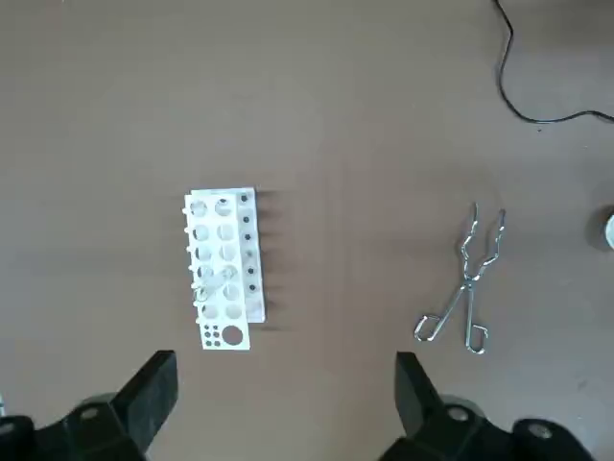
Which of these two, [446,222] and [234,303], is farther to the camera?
[446,222]

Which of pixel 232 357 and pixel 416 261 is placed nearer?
pixel 416 261

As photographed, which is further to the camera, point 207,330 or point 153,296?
point 153,296

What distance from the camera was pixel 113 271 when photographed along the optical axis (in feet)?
2.08

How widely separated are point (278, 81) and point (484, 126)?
0.29 m

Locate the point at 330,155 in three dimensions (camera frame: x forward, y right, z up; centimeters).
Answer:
(54.7, 3.2, 11.8)

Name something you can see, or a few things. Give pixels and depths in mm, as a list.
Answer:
- white test tube rack (223, 267): 503 mm

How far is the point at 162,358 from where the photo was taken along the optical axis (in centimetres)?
13.2

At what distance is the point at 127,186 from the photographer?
596mm

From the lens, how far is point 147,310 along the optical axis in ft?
2.10

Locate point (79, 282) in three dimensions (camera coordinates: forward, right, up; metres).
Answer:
(0.646, -0.401, -0.082)

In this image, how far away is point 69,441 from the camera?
88 mm

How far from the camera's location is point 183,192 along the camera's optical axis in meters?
0.59

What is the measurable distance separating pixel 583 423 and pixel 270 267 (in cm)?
55.8

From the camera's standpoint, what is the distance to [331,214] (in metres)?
0.57

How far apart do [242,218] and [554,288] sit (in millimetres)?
480

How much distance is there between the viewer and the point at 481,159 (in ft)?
1.71

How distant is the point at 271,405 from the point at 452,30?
0.65 meters
